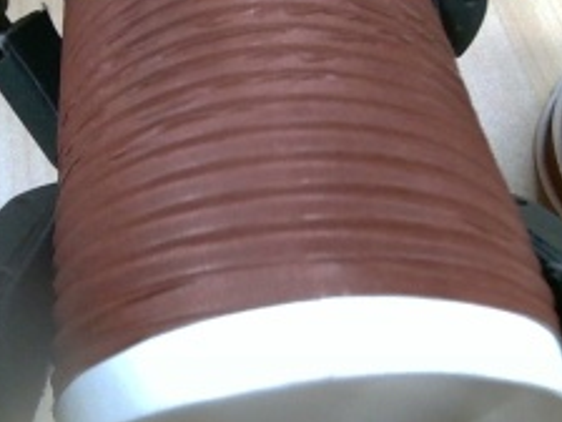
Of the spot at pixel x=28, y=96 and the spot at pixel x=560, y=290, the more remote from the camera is the spot at pixel x=28, y=96.
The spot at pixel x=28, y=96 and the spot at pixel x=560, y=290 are 10.0 cm apart.
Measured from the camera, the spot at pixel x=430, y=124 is 6.6 cm away.
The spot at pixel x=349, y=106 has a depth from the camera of 6.1 cm.
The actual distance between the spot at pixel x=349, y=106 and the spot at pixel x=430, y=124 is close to 1.1 cm.
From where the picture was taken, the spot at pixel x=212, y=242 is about 5.3 cm away.
